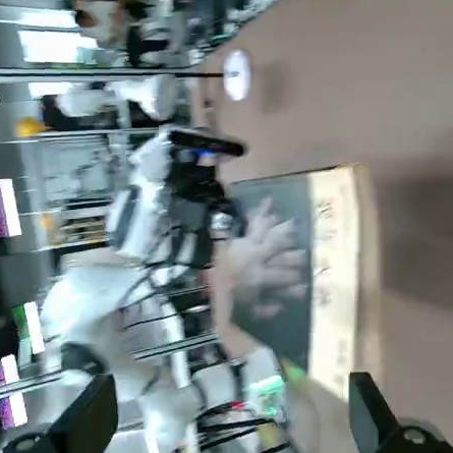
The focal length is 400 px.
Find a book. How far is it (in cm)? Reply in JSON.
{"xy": [319, 322], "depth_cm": 29.0}
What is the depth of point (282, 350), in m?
0.348
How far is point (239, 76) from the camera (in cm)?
107.6
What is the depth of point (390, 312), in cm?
67.6
